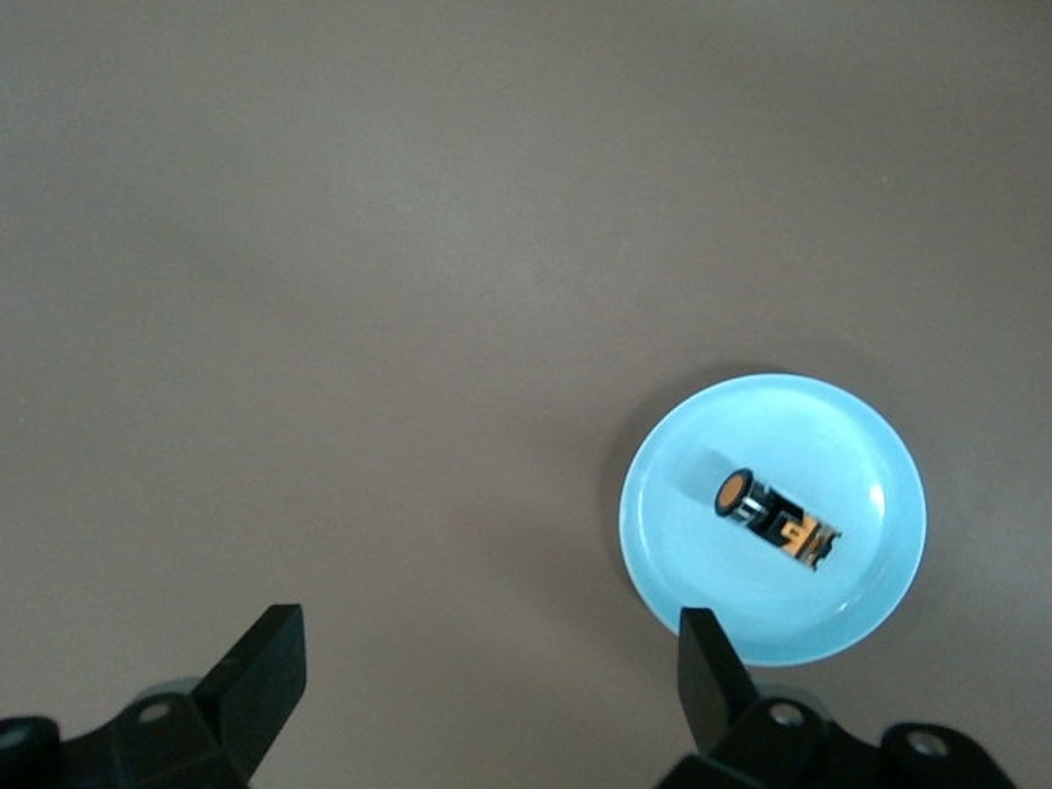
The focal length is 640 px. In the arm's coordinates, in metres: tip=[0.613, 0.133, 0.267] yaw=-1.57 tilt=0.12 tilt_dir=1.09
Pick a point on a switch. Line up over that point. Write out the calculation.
Switch: at (771, 513)
Spot straight below the gripper: (559, 480)
Error right in the picture ≈ 0.129 m
Error up in the picture ≈ -0.015 m
Picture right, in the arm's axes = (cos(yaw), sin(yaw)) = (cos(-1.57), sin(-1.57)) = (0.001, -1.000)
Picture up, in the arm's axes = (-sin(yaw), cos(yaw)) = (1.000, 0.001)
Move = error right × picture right + error up × picture up = 0.129 × (0.001, -1.000) + (-0.015) × (1.000, 0.001) = (-0.015, -0.129) m
New position = tip + move = (0.613, 0.133) + (-0.015, -0.129) = (0.598, 0.004) m
Distance to move = √((-0.015)² + (-0.129)²) = 0.130 m
Already lined up (within 0.02 m)? 0.130 ≥ 0.02, so no
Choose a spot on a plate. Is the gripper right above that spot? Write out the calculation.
Plate: at (857, 434)
Spot straight below the gripper: (559, 480)
Error right in the picture ≈ 0.188 m
Error up in the picture ≈ 0.030 m
Picture right, in the arm's axes = (cos(yaw), sin(yaw)) = (cos(-1.57), sin(-1.57)) = (0.001, -1.000)
Picture up, in the arm's axes = (-sin(yaw), cos(yaw)) = (1.000, 0.001)
Move = error right × picture right + error up × picture up = 0.188 × (0.001, -1.000) + 0.030 × (1.000, 0.001) = (0.030, -0.188) m
New position = tip + move = (0.613, 0.133) + (0.030, -0.188) = (0.643, -0.055) m
Distance to move = √(0.030² + (-0.188)²) = 0.190 m
Lined up (within 0.02 m)? 0.190 ≥ 0.02, so no
